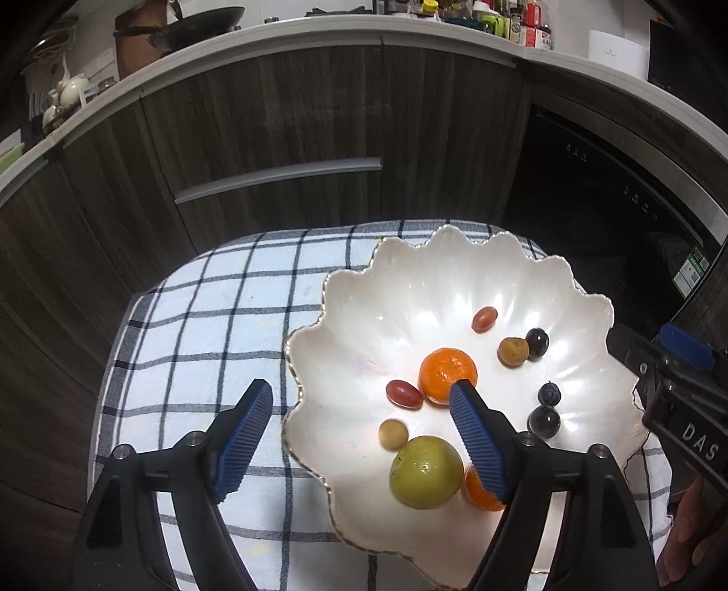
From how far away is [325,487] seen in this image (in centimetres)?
12.8

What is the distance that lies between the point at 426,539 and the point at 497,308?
214 mm

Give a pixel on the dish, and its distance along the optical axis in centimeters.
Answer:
(409, 282), 25.1 centimeters

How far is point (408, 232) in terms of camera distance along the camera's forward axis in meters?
0.348

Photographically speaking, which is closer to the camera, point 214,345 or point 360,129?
point 214,345

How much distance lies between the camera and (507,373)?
220mm

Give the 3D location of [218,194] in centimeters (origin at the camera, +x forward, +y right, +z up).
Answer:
(64.8, -38.7, 31.6)

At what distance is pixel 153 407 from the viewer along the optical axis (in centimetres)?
20.3

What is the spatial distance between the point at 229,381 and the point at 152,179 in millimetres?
706

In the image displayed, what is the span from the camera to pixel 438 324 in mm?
256

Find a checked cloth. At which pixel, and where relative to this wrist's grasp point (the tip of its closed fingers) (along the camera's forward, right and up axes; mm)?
(218, 318), offset (139, -150, 25)

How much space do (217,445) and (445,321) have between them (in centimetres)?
22.9

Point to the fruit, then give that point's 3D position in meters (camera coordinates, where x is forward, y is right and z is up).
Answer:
[447, 375], at (0.188, 0.062, -0.047)

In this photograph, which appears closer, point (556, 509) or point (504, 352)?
point (556, 509)

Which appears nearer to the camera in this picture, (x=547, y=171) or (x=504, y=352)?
(x=504, y=352)

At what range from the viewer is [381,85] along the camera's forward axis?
49.5 cm

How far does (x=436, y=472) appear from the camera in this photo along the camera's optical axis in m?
0.136

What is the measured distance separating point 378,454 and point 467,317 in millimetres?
152

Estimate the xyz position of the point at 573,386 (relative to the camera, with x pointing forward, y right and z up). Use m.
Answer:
(0.192, 0.194, -0.070)

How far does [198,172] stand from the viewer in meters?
0.586
